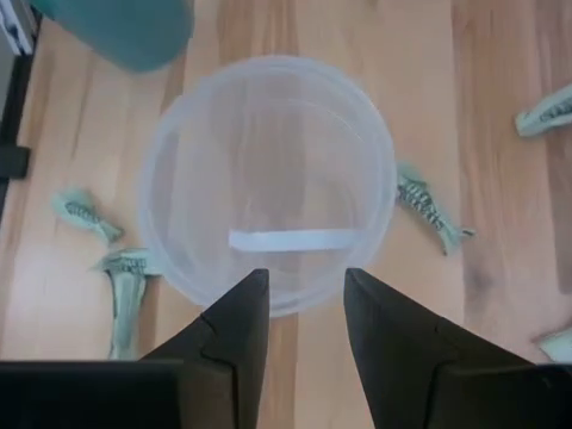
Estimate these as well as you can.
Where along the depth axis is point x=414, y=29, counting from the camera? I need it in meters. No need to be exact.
0.24 m.
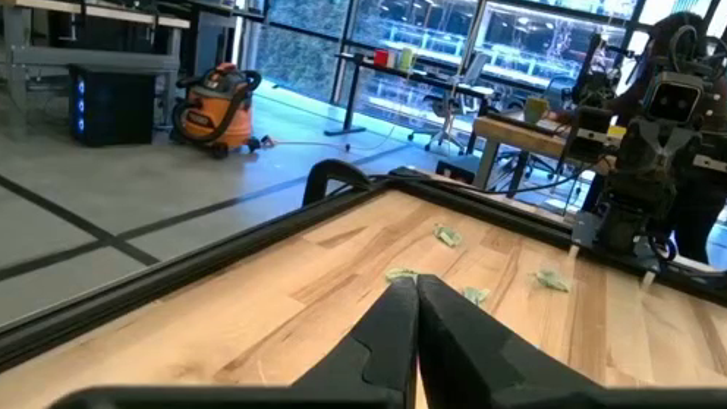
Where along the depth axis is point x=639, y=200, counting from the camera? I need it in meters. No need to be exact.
0.67 m.
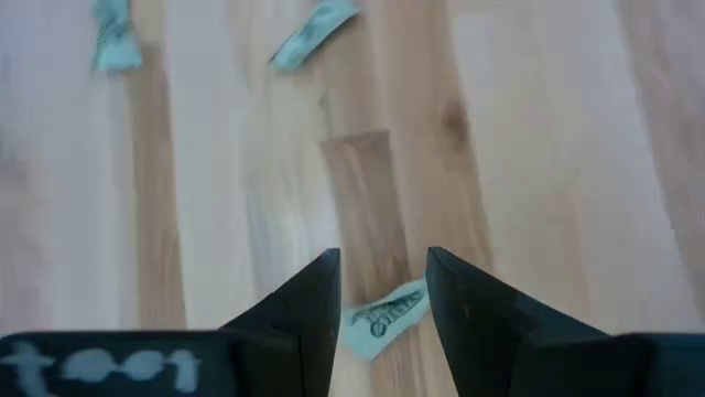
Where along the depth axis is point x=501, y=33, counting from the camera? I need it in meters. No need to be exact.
0.20 m.
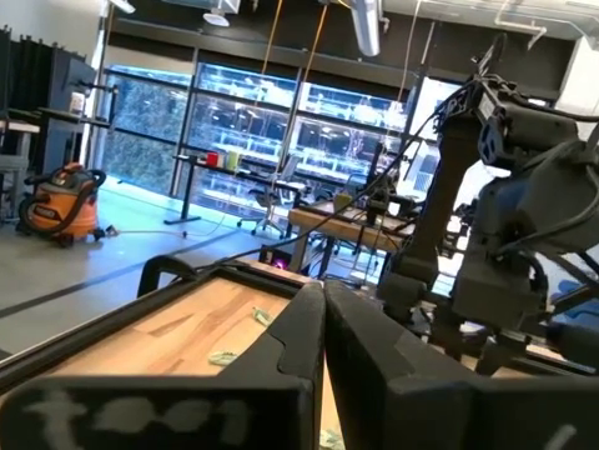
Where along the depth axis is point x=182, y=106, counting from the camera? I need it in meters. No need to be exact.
4.65 m.
